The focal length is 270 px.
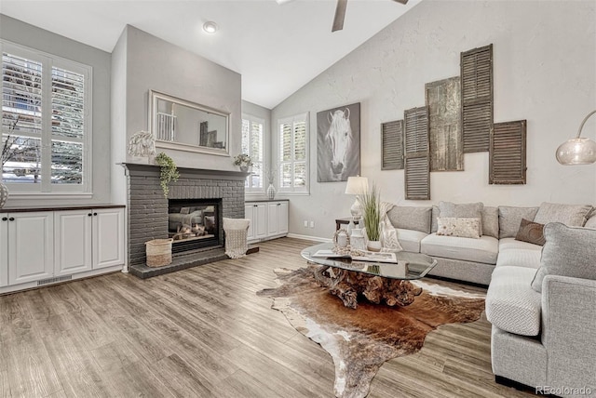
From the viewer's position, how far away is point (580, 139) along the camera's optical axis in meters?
2.50

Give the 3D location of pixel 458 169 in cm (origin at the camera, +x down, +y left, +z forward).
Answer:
(-43, -238, 394)

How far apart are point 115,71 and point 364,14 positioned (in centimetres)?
382

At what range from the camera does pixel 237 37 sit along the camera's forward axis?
13.4ft

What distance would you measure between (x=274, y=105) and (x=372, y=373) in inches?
224

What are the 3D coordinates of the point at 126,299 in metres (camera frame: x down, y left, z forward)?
(1.01, 1.71, 2.65)

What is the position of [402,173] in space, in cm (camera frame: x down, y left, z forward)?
(-43, -176, 447)

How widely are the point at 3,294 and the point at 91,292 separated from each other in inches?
32.9

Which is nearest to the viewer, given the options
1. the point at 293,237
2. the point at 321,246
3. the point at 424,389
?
the point at 424,389

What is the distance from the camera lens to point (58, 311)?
7.89 feet

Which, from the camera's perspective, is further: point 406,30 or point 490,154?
point 406,30

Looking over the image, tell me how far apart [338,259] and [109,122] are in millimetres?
3871

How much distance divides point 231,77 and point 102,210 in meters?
3.03

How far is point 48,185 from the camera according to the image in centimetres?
342

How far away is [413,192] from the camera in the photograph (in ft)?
14.2

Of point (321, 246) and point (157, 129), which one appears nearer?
point (321, 246)

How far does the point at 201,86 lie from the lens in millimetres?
4355

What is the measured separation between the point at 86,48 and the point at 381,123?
15.1 feet

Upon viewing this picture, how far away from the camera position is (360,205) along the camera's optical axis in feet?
14.4

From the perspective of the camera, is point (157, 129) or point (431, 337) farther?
point (157, 129)

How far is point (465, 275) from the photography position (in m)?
3.07

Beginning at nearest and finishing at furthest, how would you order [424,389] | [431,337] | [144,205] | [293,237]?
1. [424,389]
2. [431,337]
3. [144,205]
4. [293,237]

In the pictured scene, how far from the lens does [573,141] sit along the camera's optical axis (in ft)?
8.26
